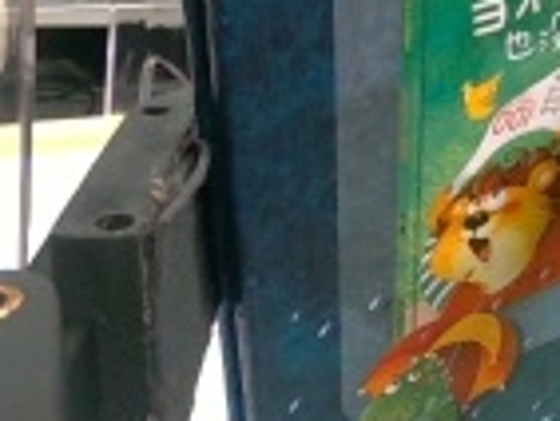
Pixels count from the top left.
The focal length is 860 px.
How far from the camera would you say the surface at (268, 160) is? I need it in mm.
approx. 76 mm
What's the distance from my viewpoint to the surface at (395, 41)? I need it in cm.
approx. 7.6 cm
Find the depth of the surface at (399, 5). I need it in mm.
approx. 75 mm
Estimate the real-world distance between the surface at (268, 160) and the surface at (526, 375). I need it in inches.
approx. 2.0 in
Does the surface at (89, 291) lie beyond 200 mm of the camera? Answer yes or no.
no
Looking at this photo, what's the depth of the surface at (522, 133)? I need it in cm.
approx. 8.8 cm
